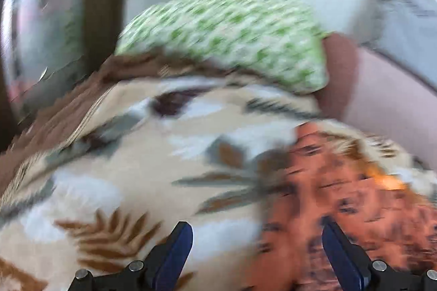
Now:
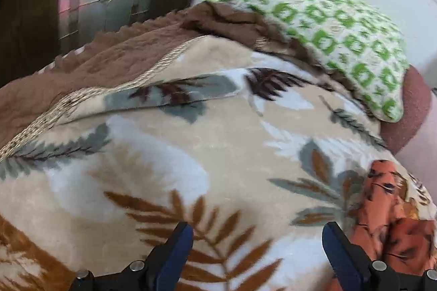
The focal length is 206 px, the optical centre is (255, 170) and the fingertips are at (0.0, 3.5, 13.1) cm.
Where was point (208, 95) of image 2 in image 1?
[118, 132]
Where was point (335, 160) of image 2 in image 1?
[250, 146]
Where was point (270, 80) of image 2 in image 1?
[170, 101]
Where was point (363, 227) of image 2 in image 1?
[288, 197]
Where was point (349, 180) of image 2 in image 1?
[269, 159]
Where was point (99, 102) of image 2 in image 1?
[43, 162]
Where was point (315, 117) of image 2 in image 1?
[224, 115]
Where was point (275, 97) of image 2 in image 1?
[179, 113]
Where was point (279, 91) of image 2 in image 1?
[180, 108]
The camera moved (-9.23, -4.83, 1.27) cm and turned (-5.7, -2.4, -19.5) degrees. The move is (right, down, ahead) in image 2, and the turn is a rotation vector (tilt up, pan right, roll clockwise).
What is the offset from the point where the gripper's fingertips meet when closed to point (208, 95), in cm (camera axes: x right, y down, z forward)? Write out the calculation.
Same point in image 1: (118, 132)
Lens distortion: too large to triangulate
Depth by eye ≈ 22.0 cm
Right of the camera ≈ -5.3 cm
Down from the camera ≈ -8.5 cm
Offset = (right, down, depth) − fingertips = (-5.3, -8.5, 22.0) − (0.0, 3.5, 13.1) = (-5.3, -12.0, 8.9) cm
If I closed now, would that point be between the fingertips? no
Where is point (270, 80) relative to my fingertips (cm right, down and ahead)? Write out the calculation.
Same point in image 1: (170, 101)
Lens distortion: too large to triangulate
Depth by eye ≈ 27.4 cm
Right of the camera ≈ 2.1 cm
Down from the camera ≈ -12.9 cm
Offset = (right, down, depth) − fingertips = (2.1, -12.9, 27.4) − (0.0, 3.5, 13.1) = (2.1, -16.4, 14.3) cm
If I closed now, would that point be between the fingertips? no
